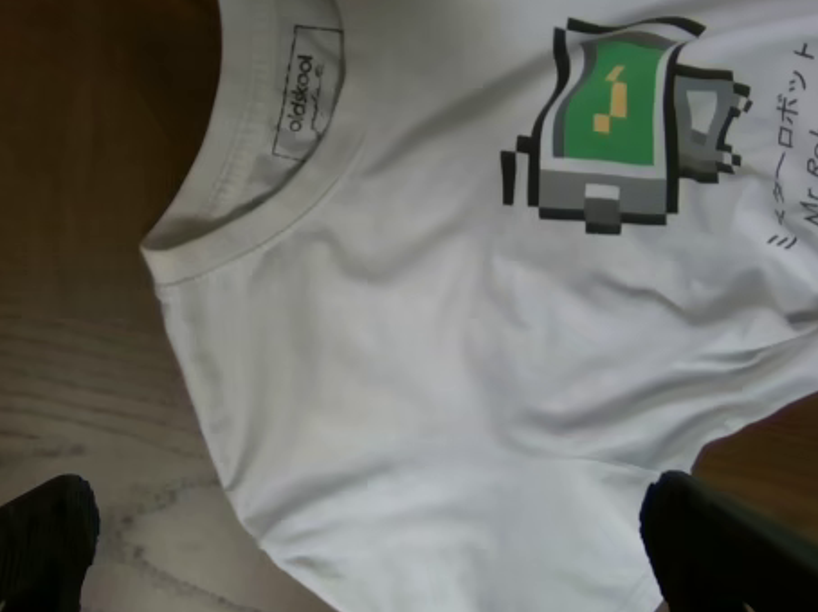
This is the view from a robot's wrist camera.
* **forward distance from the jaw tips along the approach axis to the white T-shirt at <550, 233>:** 20.4 centimeters
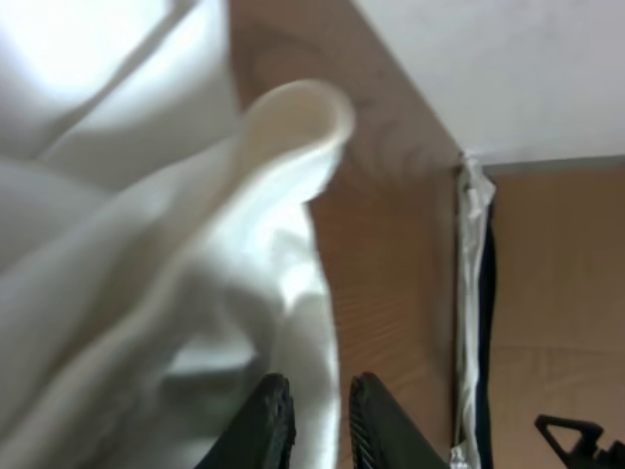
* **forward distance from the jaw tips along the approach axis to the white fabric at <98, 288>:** 2.4 centimeters
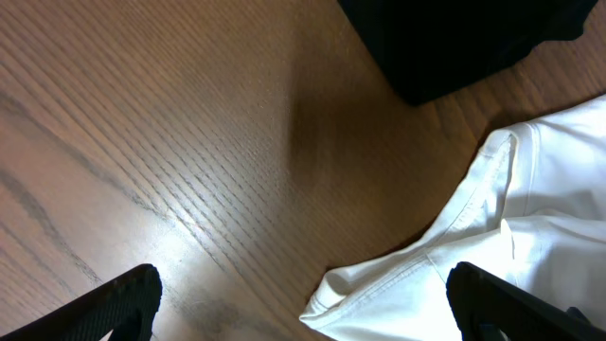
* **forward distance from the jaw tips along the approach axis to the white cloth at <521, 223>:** 10.9 centimeters
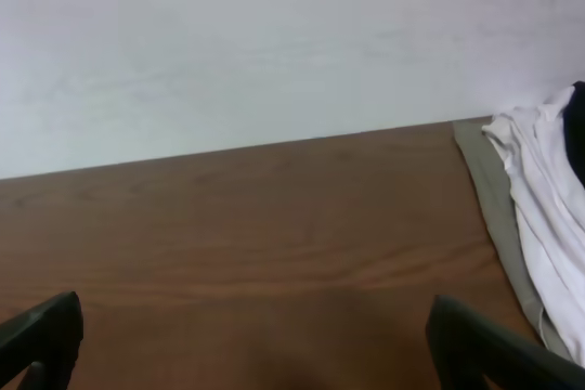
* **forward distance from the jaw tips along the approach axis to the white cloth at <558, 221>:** 19.5 centimeters
